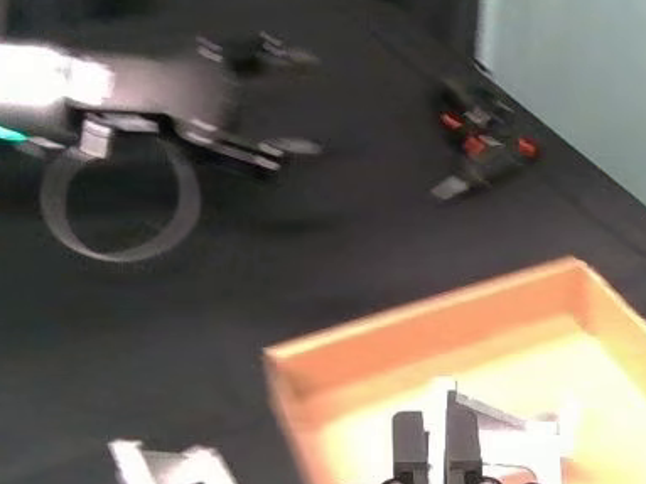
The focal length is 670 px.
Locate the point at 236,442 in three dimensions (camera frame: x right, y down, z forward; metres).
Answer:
(-0.044, 0.103, 0.356)

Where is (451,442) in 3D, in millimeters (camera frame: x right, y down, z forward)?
(29, 44, 148)

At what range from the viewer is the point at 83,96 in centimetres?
39.1

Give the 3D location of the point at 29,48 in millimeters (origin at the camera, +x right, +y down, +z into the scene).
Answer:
(-169, -112, 390)

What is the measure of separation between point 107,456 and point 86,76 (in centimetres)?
21.2

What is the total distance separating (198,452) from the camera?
0.345 meters

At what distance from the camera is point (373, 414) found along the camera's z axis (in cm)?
36.6

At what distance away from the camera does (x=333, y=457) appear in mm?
347

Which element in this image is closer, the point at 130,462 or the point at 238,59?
the point at 130,462

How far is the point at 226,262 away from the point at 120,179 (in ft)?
0.436

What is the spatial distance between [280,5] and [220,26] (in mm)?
94

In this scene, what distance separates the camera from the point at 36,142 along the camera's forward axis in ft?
1.417

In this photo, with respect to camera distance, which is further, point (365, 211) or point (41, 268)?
point (365, 211)

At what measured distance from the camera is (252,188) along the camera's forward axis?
1.723 feet

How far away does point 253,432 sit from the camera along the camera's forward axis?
360mm

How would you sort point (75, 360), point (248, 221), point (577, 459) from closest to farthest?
point (577, 459)
point (75, 360)
point (248, 221)

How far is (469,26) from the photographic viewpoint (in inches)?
42.51

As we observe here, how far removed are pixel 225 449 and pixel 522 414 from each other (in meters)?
0.160

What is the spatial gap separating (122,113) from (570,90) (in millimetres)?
763

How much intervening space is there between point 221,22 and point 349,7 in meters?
0.162

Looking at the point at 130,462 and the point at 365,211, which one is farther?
the point at 365,211

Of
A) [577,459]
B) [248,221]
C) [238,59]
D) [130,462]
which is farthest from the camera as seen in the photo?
[248,221]

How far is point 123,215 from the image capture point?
19.67 inches
